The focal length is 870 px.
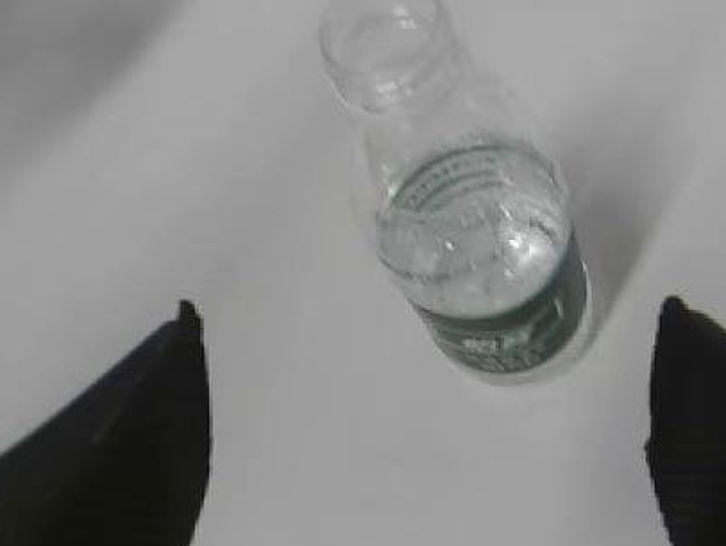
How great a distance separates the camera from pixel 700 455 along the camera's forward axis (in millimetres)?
102

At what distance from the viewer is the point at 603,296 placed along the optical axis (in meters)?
0.330

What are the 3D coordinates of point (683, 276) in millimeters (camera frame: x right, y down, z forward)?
(120, 2, 323)

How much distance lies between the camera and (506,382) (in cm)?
31.8

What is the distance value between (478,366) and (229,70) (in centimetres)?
21.2

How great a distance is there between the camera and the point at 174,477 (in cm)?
11.0

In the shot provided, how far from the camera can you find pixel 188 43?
44.7 centimetres

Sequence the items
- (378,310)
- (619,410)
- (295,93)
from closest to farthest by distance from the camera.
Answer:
(619,410) → (378,310) → (295,93)

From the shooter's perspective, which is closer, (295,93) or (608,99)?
(608,99)

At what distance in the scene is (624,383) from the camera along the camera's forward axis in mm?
316

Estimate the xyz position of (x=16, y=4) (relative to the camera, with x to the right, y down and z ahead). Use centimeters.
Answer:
(-19.2, -15.0, 49.6)

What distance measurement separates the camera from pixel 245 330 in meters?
0.372

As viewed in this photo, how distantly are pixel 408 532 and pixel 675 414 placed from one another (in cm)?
22.4

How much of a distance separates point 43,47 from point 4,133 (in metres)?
0.053

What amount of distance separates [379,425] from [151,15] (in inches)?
10.15

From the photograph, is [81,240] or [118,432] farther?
[81,240]

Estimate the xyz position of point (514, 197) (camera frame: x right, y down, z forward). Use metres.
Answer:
(0.043, -0.021, 0.244)

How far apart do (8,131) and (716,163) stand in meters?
0.342

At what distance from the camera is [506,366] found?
0.972 feet

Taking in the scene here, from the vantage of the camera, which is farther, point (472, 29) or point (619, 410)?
point (472, 29)

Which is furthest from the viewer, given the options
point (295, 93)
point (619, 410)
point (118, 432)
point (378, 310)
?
point (295, 93)

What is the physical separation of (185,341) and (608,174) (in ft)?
0.888

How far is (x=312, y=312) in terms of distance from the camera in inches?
14.39
